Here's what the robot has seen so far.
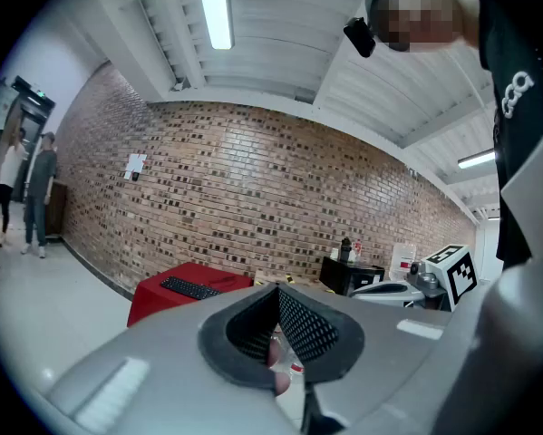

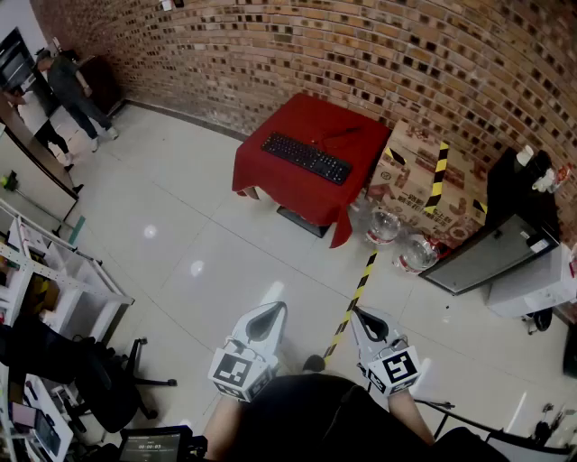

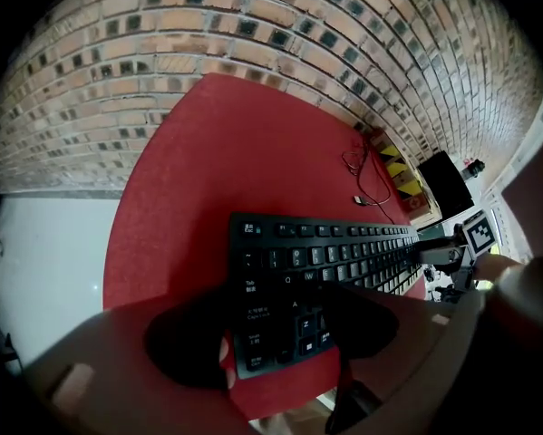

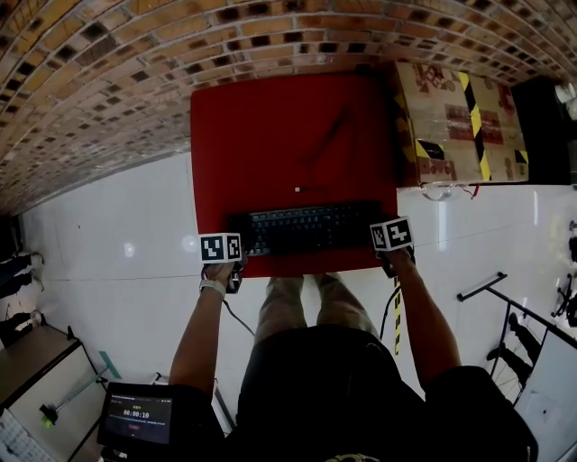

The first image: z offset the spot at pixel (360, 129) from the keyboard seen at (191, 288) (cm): 69
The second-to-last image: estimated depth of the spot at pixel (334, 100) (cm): 34
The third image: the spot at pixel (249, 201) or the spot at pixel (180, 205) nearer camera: spot at pixel (180, 205)
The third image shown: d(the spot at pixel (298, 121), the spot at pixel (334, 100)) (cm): 25
